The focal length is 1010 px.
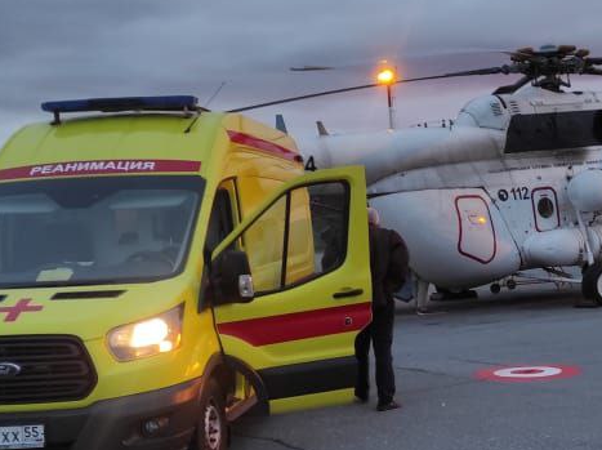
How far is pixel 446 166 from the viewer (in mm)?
16944

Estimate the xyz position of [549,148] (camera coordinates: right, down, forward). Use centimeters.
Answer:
(439, -134, 1750)

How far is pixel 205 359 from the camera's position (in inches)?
262

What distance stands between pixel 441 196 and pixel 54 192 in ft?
33.4

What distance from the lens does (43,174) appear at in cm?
754

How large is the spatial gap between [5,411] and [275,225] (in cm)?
254

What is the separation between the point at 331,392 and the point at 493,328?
774cm

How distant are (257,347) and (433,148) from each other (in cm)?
984

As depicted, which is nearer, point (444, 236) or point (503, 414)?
point (503, 414)

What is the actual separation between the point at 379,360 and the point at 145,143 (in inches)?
106

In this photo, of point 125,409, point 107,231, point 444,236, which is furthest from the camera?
point 444,236

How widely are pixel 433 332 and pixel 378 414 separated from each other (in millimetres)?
6610

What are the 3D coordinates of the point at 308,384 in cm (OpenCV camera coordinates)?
(7, 122, 768)

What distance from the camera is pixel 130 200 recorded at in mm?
7313

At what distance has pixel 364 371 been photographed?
338 inches

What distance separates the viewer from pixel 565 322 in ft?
49.5

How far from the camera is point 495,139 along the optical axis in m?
17.0

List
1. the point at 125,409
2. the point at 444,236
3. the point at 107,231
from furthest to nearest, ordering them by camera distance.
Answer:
1. the point at 444,236
2. the point at 107,231
3. the point at 125,409

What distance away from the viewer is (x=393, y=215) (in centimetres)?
1677

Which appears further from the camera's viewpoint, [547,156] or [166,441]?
[547,156]

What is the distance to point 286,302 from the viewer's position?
765 cm

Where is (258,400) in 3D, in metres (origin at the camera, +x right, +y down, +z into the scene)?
(-0.31, 1.31, 7.55)

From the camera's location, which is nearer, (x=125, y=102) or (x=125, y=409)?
(x=125, y=409)
